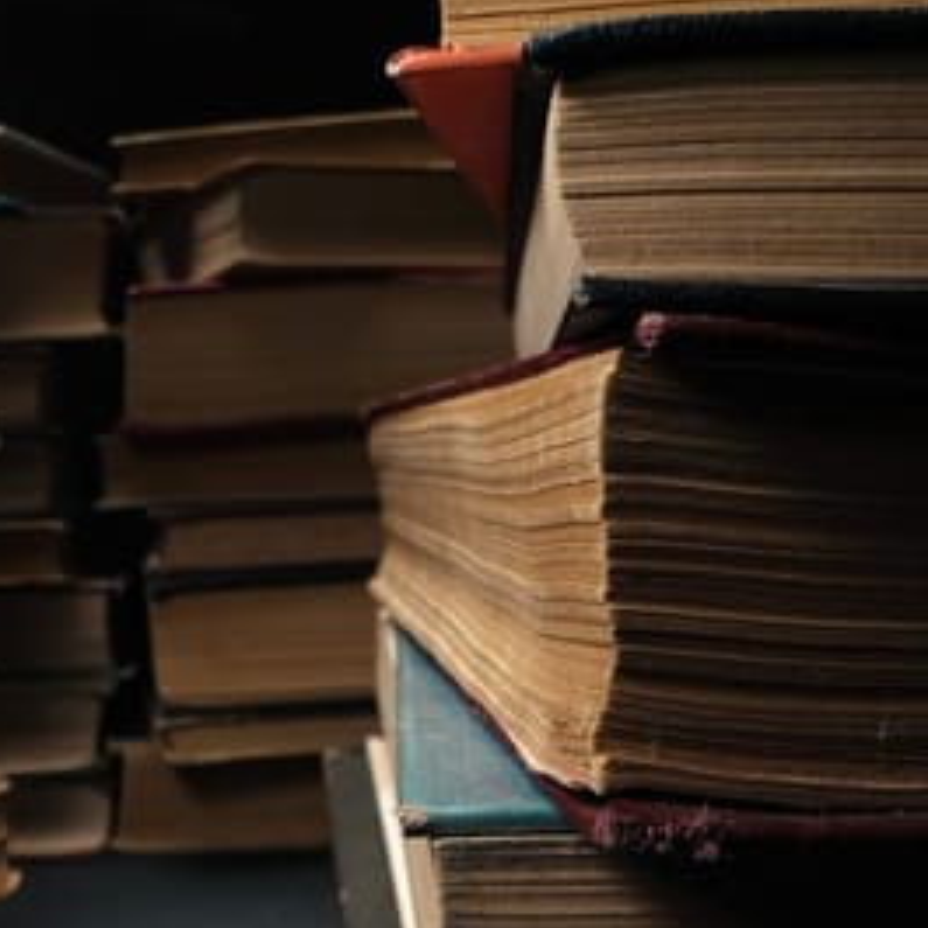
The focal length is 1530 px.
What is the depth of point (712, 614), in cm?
26.7
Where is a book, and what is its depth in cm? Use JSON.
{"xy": [299, 348], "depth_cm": 58.2}
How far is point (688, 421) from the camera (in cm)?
26.1
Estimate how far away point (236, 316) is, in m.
0.58
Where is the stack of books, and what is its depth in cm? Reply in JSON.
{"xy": [274, 439], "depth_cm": 59.8}
